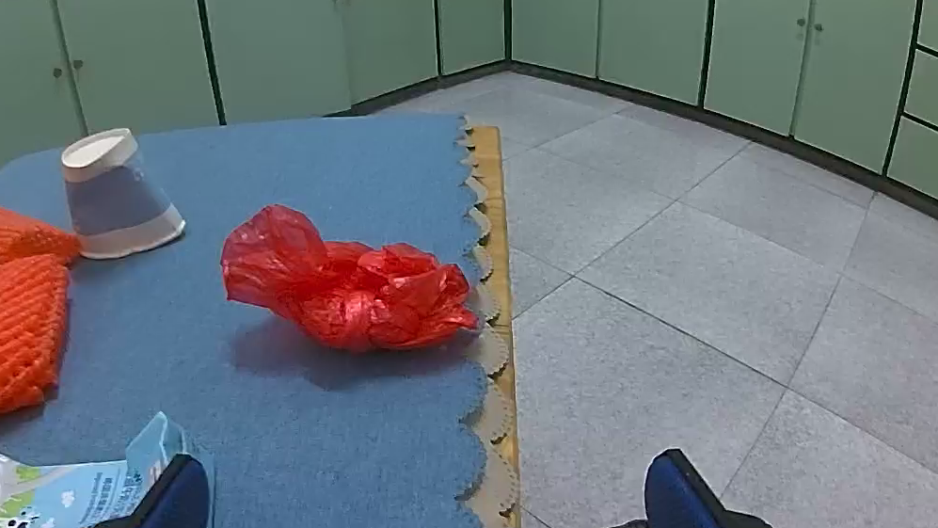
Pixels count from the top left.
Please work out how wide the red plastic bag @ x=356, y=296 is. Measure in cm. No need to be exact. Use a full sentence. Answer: The breadth of the red plastic bag @ x=356, y=296 is about 4 centimeters.
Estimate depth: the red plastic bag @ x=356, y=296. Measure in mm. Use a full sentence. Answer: The red plastic bag @ x=356, y=296 has a depth from the camera of 235 millimeters.
